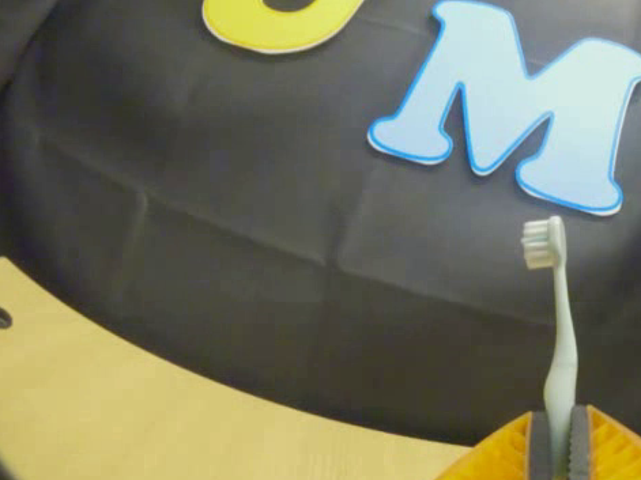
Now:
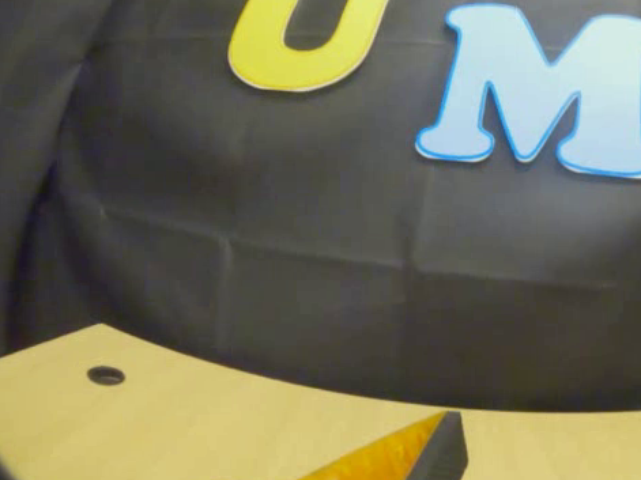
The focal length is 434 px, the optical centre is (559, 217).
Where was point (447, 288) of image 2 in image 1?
[367, 297]
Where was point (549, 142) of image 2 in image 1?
[510, 158]
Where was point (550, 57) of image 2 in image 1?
[531, 70]
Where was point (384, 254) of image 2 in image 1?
[307, 247]
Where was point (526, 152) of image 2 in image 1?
[483, 165]
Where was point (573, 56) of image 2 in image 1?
[555, 74]
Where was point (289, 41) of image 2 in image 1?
out of view
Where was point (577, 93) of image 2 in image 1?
[550, 113]
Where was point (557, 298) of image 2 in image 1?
[483, 326]
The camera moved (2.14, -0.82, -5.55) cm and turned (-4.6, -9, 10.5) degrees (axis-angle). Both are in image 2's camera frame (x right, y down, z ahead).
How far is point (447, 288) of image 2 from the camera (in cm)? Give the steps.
Match in image 1: (367, 297)
Lens distortion: too large to triangulate
Depth ≈ 66.9 cm
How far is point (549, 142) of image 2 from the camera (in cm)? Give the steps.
Match in image 1: (510, 158)
Lens distortion: too large to triangulate
Depth ≈ 73.5 cm
